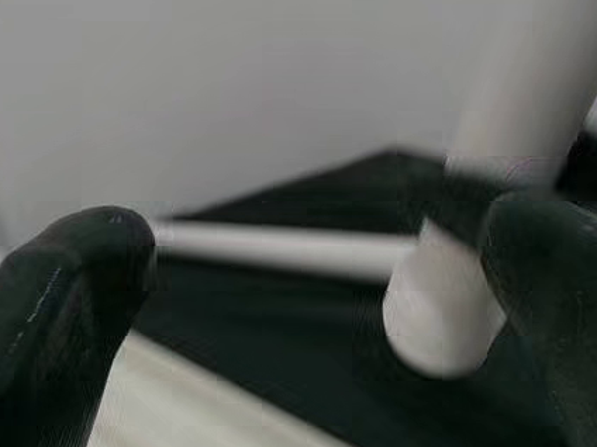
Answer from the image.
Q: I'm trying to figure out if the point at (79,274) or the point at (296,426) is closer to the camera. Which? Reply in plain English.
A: Checking the point at (79,274) against the point at (296,426), the one with less depth is the point at (79,274).
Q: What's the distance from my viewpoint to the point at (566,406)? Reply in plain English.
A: Along the camera's viewing axis, the point at (566,406) is 8.1 centimetres out.
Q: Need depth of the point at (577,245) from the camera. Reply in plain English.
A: The range from the camera to the point at (577,245) is 7.8 centimetres.
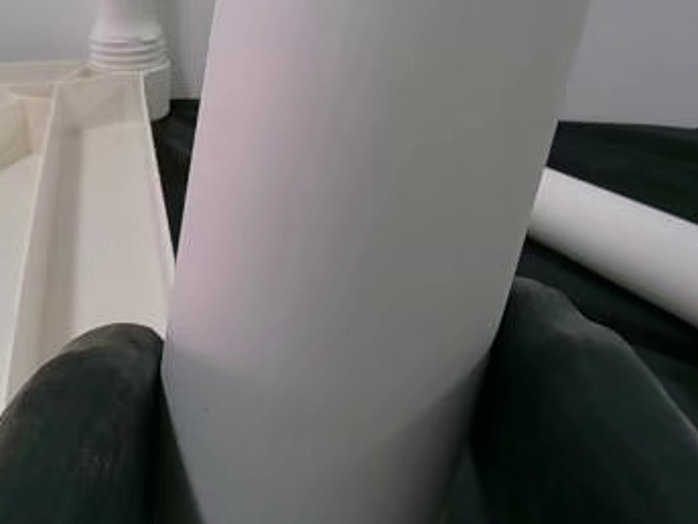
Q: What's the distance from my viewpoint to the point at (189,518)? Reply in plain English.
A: Along the camera's viewing axis, the point at (189,518) is 7.9 centimetres out.
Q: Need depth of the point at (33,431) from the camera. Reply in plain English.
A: The range from the camera to the point at (33,431) is 6.4 centimetres.
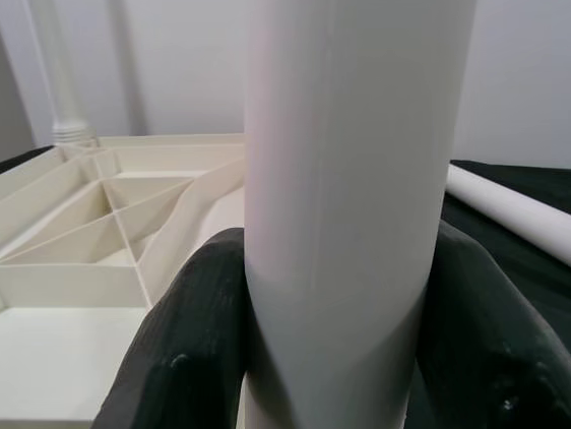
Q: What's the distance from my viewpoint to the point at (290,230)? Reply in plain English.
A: Along the camera's viewing axis, the point at (290,230) is 6.2 centimetres out.
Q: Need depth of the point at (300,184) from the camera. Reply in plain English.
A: The range from the camera to the point at (300,184) is 6.0 centimetres.
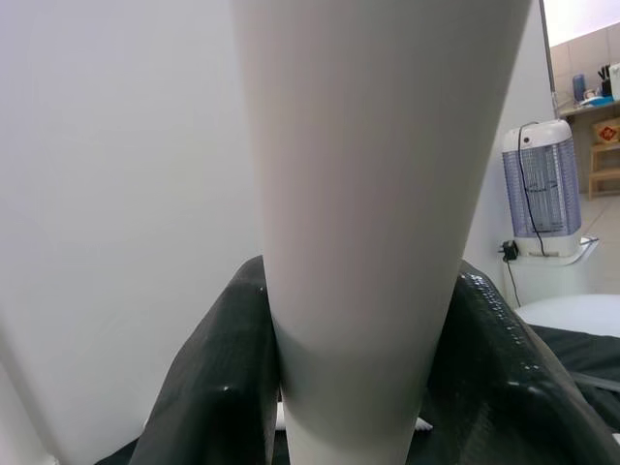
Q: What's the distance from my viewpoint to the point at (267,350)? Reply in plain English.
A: Along the camera's viewing axis, the point at (267,350) is 6.4 centimetres out.
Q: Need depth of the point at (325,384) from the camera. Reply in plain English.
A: The range from the camera to the point at (325,384) is 6.7 centimetres.
